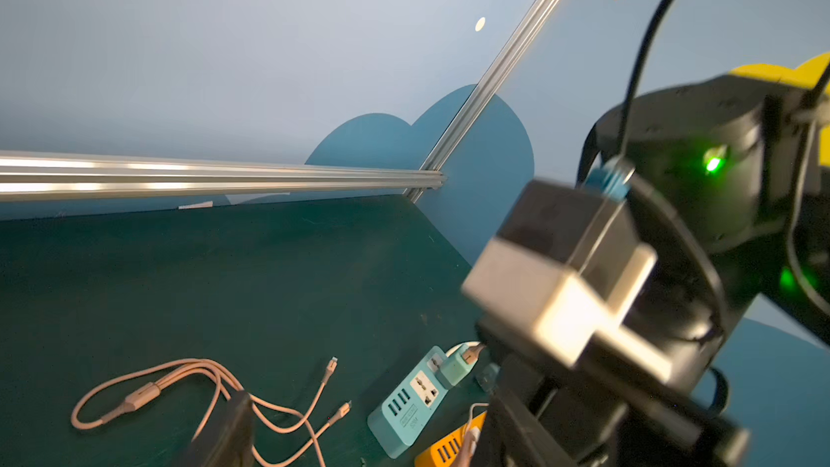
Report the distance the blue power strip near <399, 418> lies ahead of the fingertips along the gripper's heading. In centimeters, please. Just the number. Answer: 16
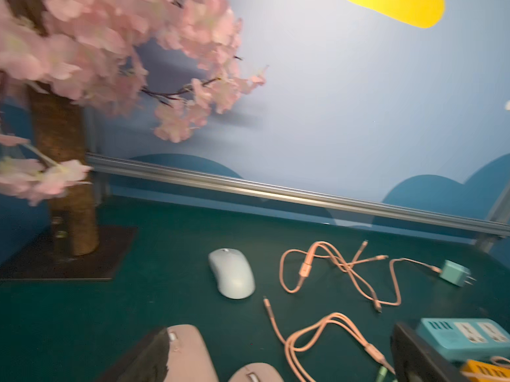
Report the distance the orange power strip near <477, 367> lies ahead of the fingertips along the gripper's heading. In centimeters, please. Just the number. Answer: 10
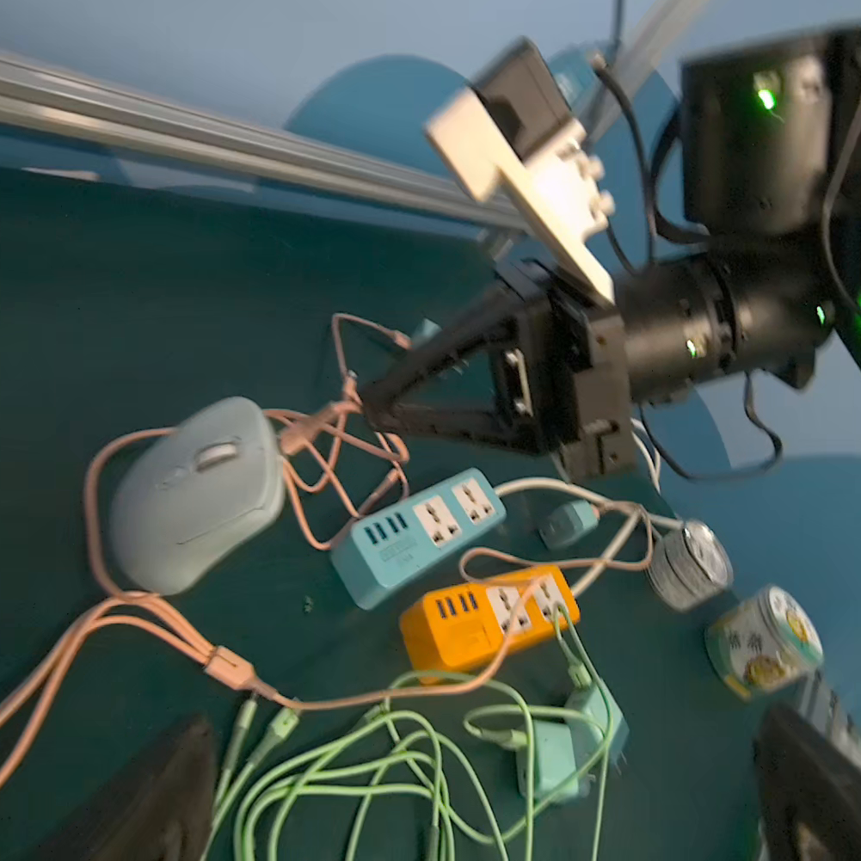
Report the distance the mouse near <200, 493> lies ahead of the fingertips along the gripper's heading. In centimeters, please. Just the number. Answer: 14
